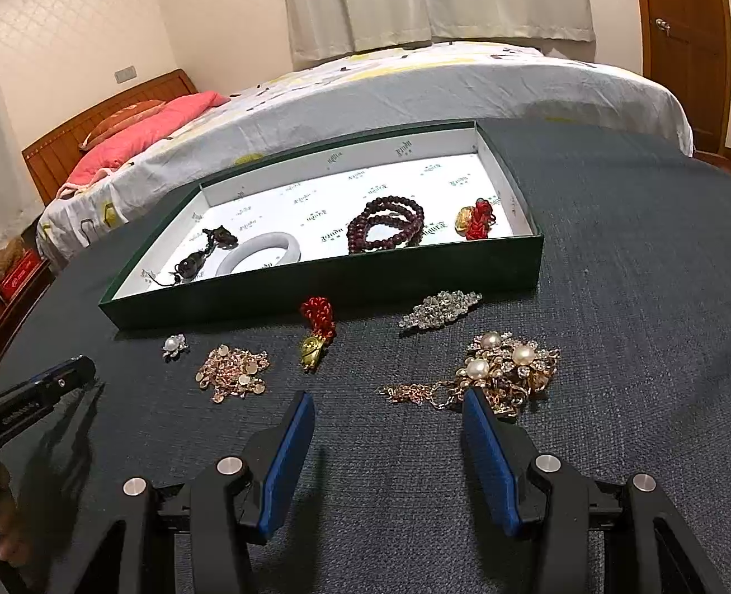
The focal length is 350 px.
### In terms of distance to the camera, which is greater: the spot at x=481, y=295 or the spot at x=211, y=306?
spot at x=211, y=306

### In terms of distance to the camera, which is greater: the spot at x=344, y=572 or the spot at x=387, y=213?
spot at x=387, y=213

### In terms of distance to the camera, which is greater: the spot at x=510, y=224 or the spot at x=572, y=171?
spot at x=572, y=171

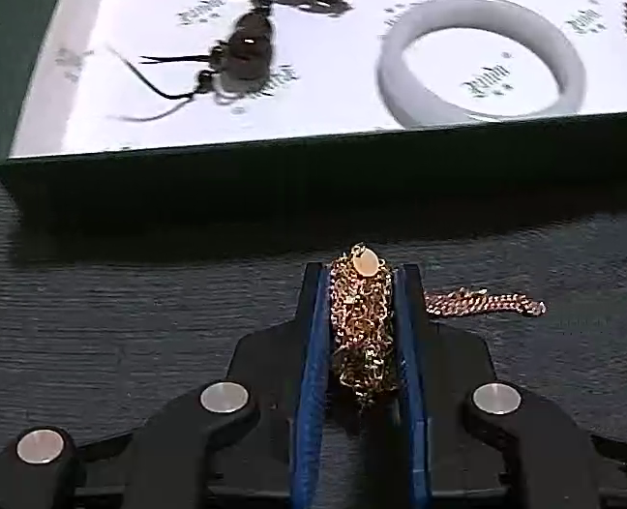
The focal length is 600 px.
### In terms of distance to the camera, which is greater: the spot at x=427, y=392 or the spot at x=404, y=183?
spot at x=404, y=183

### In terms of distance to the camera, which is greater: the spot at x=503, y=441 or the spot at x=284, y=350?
spot at x=284, y=350

